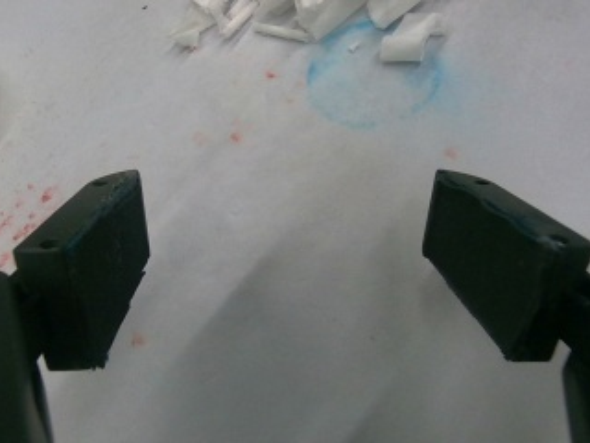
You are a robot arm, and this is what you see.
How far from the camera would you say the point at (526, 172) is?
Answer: Around 4.6 in.
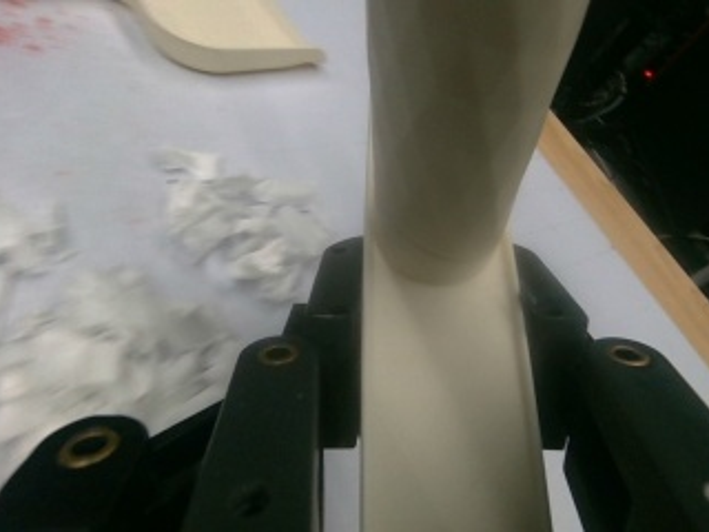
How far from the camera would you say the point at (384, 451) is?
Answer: Around 2.8 in.
